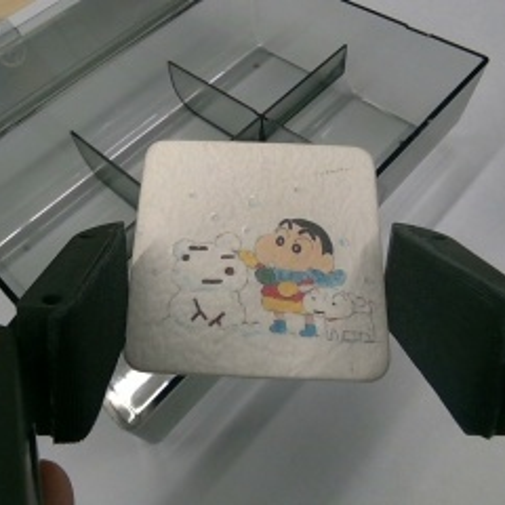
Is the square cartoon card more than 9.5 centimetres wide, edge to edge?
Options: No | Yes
No
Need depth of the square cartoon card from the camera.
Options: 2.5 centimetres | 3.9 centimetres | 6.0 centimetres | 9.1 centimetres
9.1 centimetres
